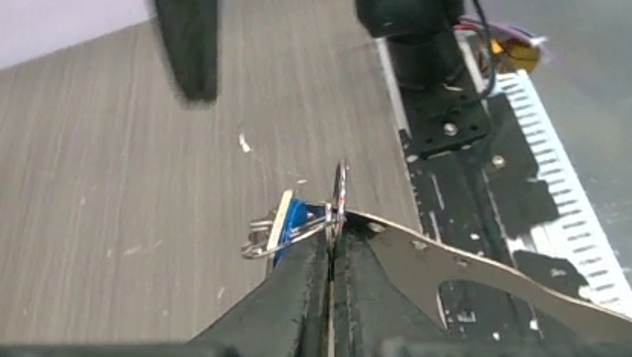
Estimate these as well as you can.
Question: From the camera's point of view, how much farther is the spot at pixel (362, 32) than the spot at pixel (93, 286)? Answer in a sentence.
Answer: Measured from the camera, the spot at pixel (362, 32) sits behind the spot at pixel (93, 286) by 11.1 centimetres.

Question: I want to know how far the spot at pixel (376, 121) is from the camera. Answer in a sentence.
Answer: Relative to the camera, the spot at pixel (376, 121) sits at a depth of 62.8 centimetres.

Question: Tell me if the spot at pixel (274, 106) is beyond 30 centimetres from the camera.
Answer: Yes.

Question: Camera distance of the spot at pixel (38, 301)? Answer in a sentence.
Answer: The depth of the spot at pixel (38, 301) is 62.0 centimetres.

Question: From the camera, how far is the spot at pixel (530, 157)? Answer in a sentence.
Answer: The spot at pixel (530, 157) lies at roughly 54.1 centimetres from the camera.

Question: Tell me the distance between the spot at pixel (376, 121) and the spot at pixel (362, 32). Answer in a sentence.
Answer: Going straight from the spot at pixel (376, 121) to the spot at pixel (362, 32) covers 14.0 centimetres.

